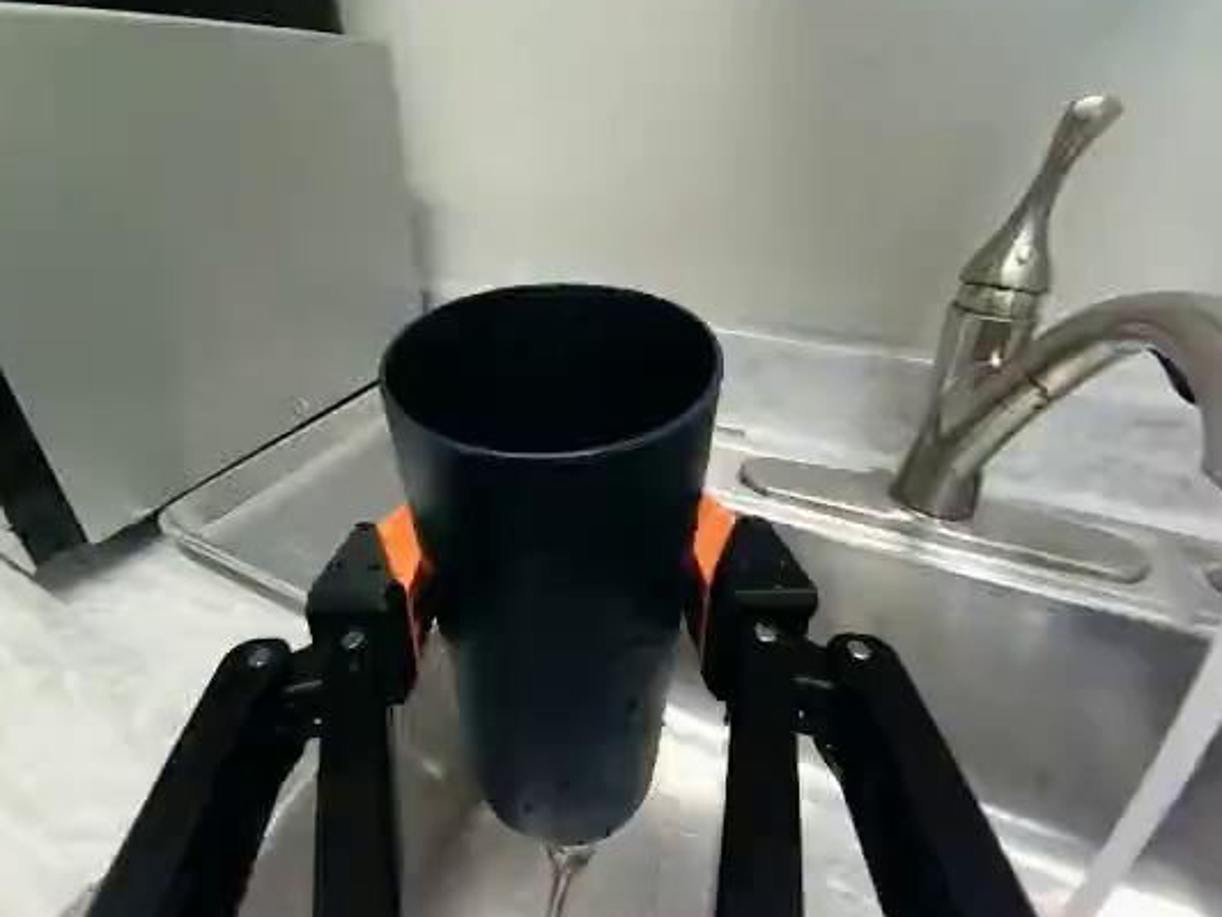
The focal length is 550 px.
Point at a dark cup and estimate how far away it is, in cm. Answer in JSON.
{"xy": [550, 410], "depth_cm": 17.7}
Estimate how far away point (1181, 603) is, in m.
0.328
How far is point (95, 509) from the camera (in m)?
0.337
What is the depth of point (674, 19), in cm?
43.2
